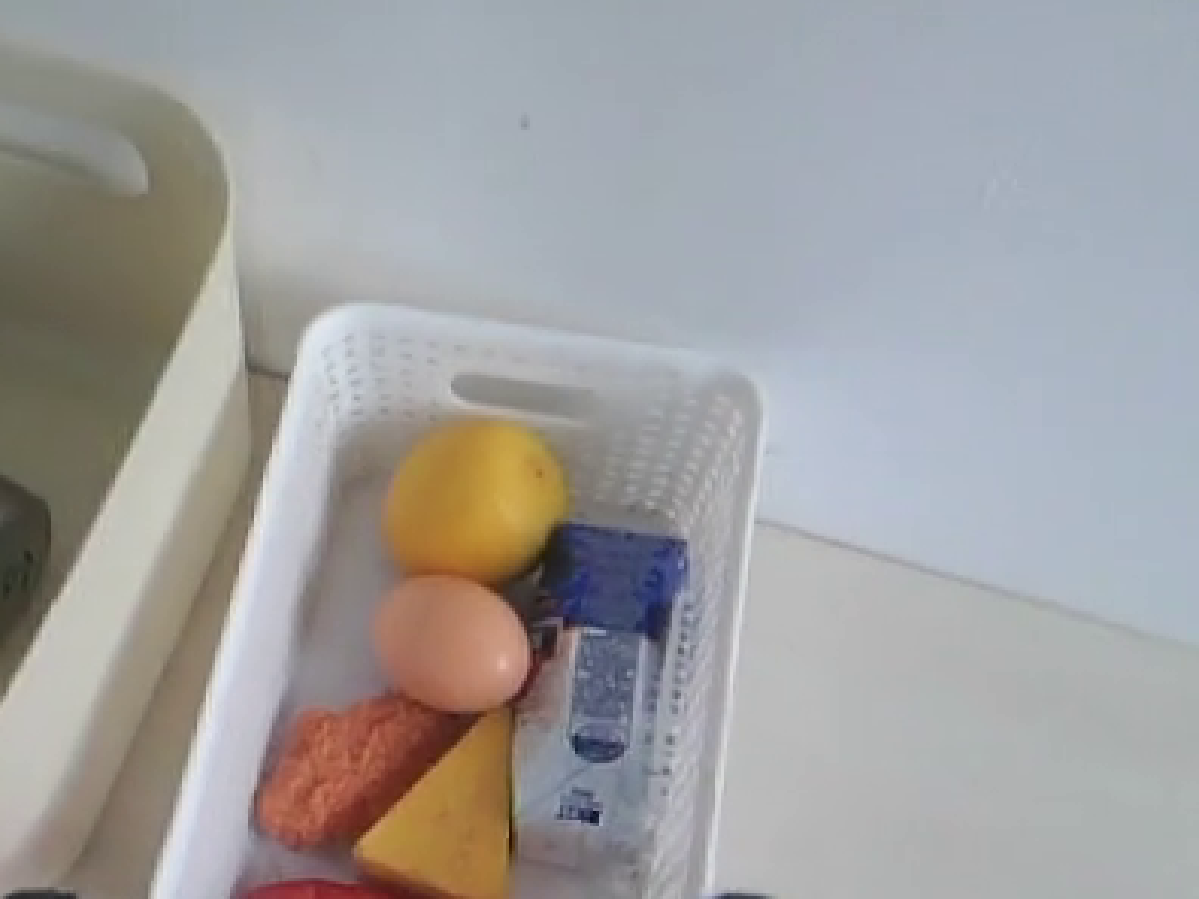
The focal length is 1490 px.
The yellow lemon width?
1: 1.5 inches 2: 2.3 inches
Answer: 2
How wide does the hand have to open to take the egg?
1: 2.0 inches 2: 1.1 inches
Answer: 1
